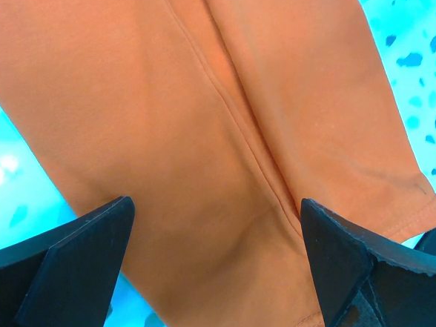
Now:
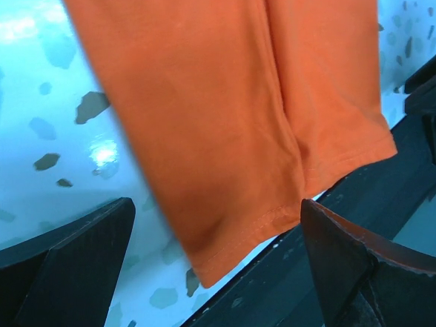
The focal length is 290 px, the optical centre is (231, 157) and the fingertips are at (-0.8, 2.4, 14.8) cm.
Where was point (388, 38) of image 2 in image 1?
[409, 122]
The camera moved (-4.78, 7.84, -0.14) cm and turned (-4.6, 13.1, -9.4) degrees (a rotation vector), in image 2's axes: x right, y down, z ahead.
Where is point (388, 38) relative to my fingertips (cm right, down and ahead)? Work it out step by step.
In image 1: (409, 122)
Lens distortion: small
Corrected for the turn = (409, 122) rotated by (4.6, -13.1, 9.4) degrees = (334, 125)
Disparity in y = 125 - 38 = 87 px
Pixels from centre = 125 - 157 = -32 px
Depth = (focal length * move down - pixels from centre * move ahead) / disparity = (290 * 7.84 - (-32) * (-0.14)) / 87 = (2273.6 - 4.48) / 87 = 2269.12 / 87 = 26.1 cm
Right of the camera: about 14.3 cm
Down from the camera: about -10.9 cm
Offset = (right, down, depth) - fingertips = (14.3, -10.9, 26.1) - (-0.8, 2.4, 14.8) = (15.1, -13.3, 11.3) cm
Would closing now pinch that exact spot? no
